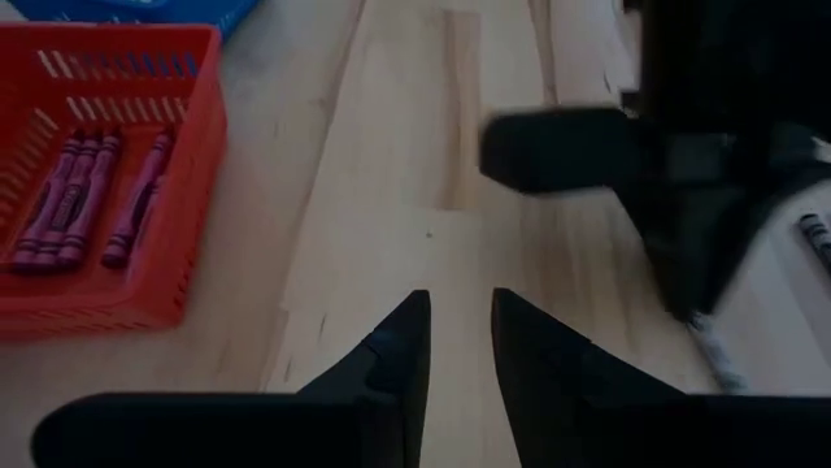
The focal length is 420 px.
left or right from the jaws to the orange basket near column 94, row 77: left
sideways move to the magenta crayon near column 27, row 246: left 18.9 cm
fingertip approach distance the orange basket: 13.6 cm
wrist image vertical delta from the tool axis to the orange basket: up 5.7 cm
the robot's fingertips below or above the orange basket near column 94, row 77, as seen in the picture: below
